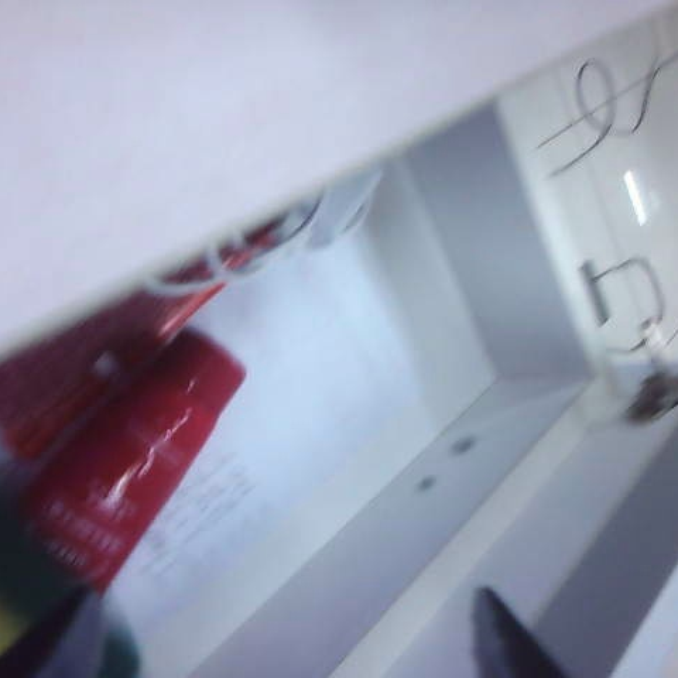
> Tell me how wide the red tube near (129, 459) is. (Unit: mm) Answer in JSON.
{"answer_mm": 39}
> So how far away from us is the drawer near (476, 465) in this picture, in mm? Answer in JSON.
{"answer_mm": 317}
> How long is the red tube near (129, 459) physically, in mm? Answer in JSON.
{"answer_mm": 90}
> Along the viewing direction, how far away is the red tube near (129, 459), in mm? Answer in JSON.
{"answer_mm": 224}
